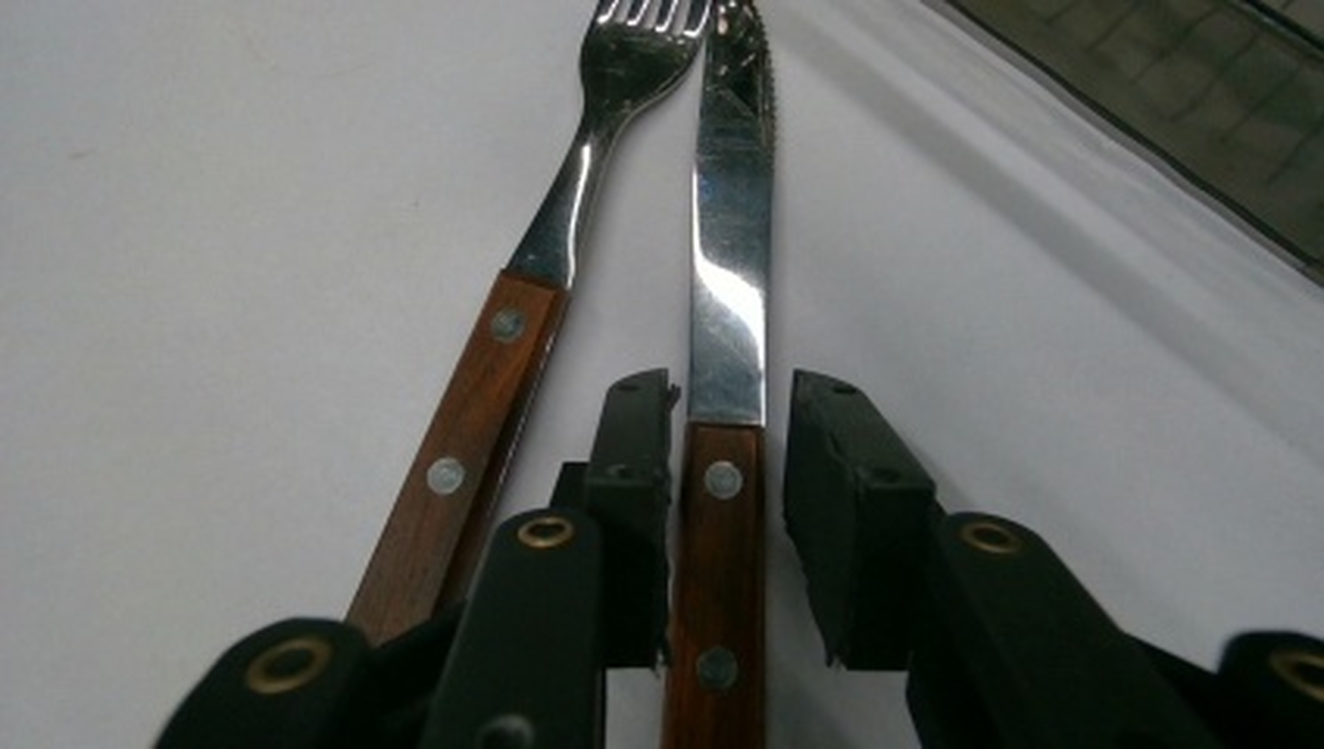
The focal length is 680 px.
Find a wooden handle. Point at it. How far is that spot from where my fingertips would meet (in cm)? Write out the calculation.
Where the fingertips would meet: at (714, 414), depth ≈ 11.2 cm
Wooden handle: at (435, 538), depth ≈ 10.5 cm
Forward = object depth − fingertip depth = 10.5 − 11.2 = -0.7 cm
Right of the fingertips ≈ -4.4 cm
Down from the fingertips ≈ 1.9 cm
Straight-line distance = √(forward² + right² + down²) = √((-0.7)² + (-4.4)² + 1.9²) = 4.8 cm
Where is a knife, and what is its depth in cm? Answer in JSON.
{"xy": [713, 678], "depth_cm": 8.2}
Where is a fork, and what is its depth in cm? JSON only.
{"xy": [644, 32], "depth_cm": 14.1}
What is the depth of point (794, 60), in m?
0.142
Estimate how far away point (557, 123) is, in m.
0.137
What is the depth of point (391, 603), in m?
0.099
